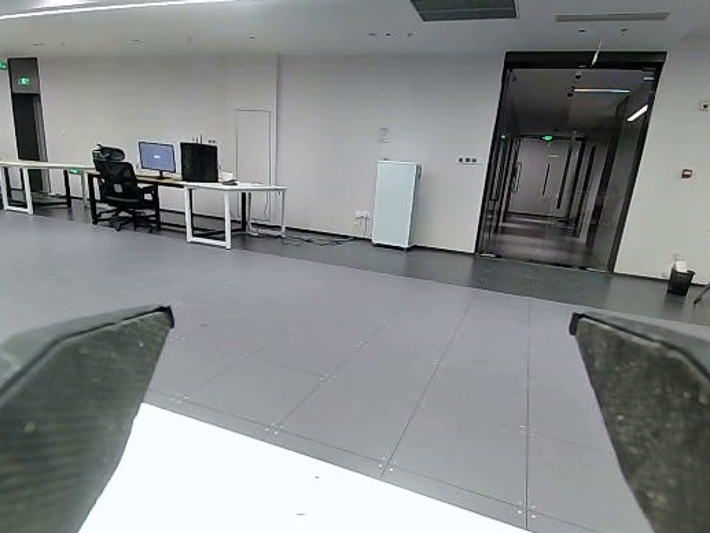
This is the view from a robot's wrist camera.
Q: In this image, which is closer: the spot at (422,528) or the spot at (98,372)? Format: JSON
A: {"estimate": "spot at (98,372)"}
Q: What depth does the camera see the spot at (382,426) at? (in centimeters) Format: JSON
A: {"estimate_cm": 170.5}
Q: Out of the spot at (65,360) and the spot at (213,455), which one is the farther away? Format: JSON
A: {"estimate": "spot at (213,455)"}
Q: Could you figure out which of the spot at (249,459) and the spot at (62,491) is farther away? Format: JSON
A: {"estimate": "spot at (249,459)"}
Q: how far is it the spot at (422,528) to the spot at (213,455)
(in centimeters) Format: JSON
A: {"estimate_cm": 23.2}
